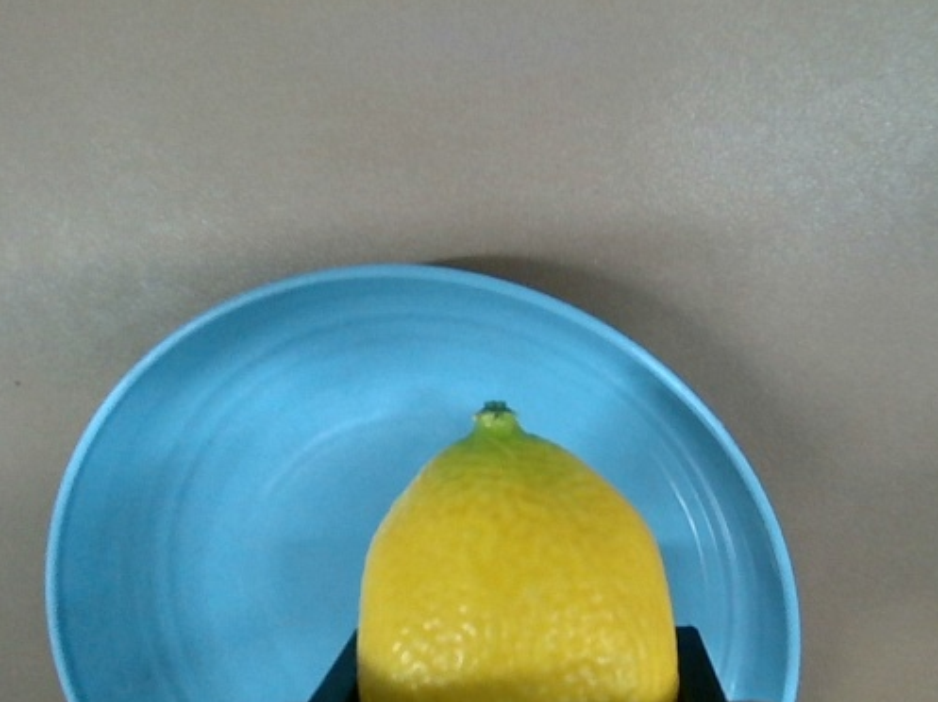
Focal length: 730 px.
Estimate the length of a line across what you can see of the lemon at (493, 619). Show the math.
True span ≈ 5.2 cm
Endpoints: (361, 619), (672, 619)
Apparent span = 672 − 361 = 311 px
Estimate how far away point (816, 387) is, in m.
0.195
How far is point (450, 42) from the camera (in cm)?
18.4
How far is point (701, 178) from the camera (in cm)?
18.6
